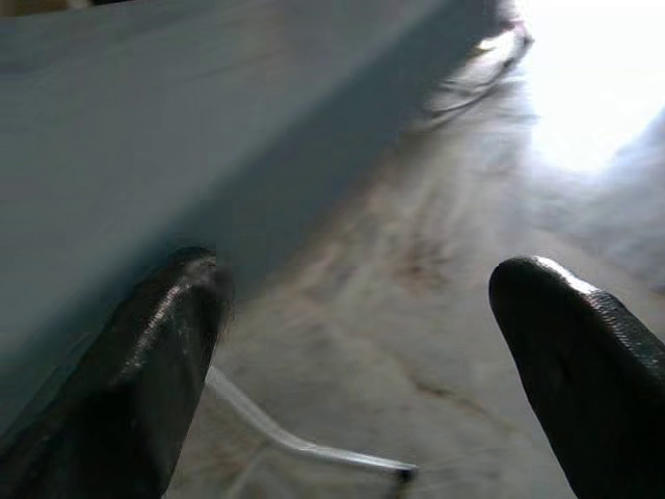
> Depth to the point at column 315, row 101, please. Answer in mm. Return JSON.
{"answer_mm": 135}
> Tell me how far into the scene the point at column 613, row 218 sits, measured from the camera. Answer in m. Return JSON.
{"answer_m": 0.93}
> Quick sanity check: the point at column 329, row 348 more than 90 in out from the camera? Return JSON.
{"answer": false}
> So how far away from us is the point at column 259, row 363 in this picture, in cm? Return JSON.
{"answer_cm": 93}
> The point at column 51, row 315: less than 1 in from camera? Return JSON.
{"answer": false}
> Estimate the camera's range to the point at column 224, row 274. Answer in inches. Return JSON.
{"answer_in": 4}
